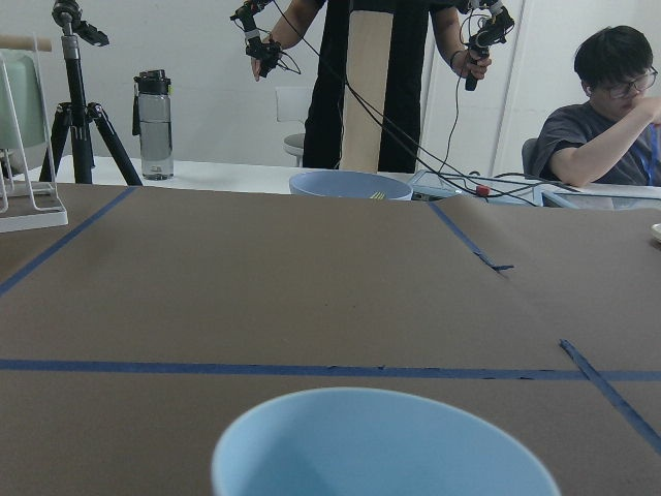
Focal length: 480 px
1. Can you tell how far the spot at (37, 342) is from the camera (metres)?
About 0.30 m from the camera.
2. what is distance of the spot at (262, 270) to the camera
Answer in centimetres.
Estimated at 42 cm.
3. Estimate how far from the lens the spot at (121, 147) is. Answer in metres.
0.82 m.
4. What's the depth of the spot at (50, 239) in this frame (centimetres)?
I'd estimate 45 cm.
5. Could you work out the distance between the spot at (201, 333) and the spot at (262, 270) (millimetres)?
~111 mm
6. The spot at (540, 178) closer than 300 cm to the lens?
Yes
